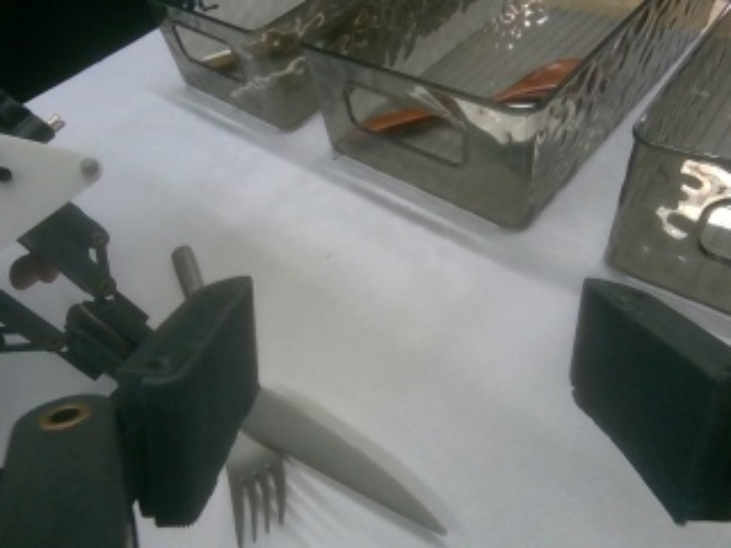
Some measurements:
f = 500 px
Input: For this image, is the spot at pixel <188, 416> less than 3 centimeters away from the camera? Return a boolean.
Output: false
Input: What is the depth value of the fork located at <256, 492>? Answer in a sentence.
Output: From where the picture was taken, the fork located at <256, 492> is about 20.3 centimeters away.
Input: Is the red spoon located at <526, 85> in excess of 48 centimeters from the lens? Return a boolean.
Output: false
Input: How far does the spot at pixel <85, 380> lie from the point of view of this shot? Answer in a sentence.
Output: In camera coordinates, the spot at pixel <85, 380> has a depth of 25.8 centimeters.
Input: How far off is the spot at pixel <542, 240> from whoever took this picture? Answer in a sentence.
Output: The camera sees the spot at pixel <542, 240> at a depth of 26.3 centimeters.
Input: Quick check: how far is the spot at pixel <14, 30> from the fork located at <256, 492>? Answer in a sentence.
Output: The spot at pixel <14, 30> and the fork located at <256, 492> sit about 70.9 centimeters from each other.
